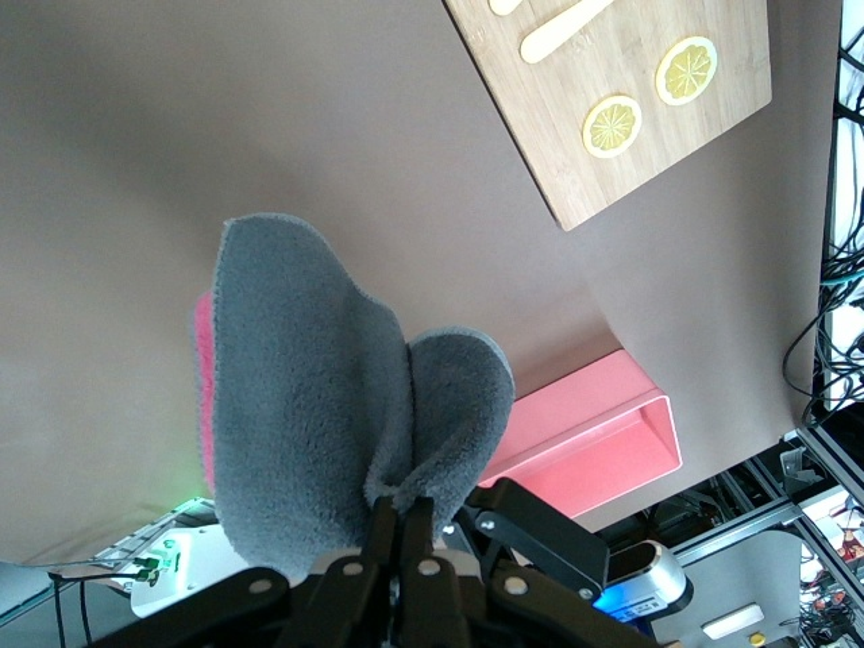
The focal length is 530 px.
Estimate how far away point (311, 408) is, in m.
0.171
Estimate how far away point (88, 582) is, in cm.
82.1
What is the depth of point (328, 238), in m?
0.521
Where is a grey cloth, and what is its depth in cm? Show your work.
Position in the image: (338, 415)
Edge pixels: (215, 396), (513, 396)
Apparent size = 513 - 215 = 298 px
Real size ~ 9.7 cm
Distance = focal length * real size / apparent size = 530 * 9.7 / 298 = 17.3 cm
